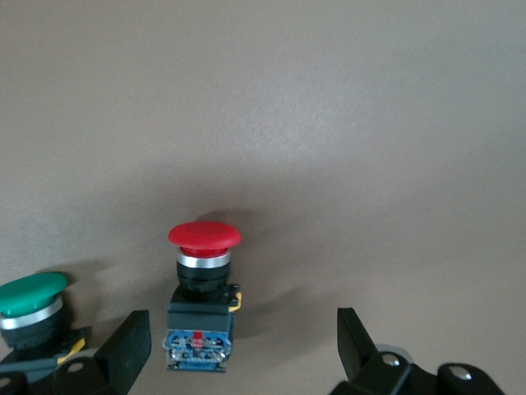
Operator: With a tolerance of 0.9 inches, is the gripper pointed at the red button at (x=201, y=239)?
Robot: no
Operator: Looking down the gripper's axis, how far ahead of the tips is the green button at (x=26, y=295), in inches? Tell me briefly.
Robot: Looks like 0.6 inches.
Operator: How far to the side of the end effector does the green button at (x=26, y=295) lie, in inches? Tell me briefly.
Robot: Probably 4.9 inches left.
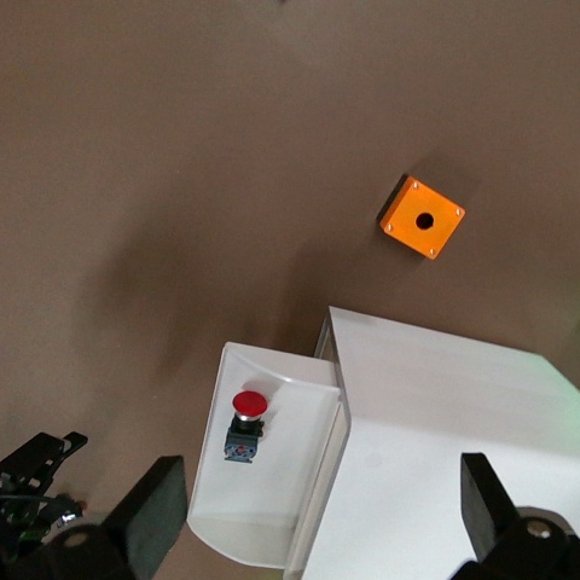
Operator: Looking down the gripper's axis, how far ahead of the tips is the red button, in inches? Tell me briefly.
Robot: Looks like 13.5 inches.
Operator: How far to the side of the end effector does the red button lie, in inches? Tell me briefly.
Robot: Probably 4.0 inches left.
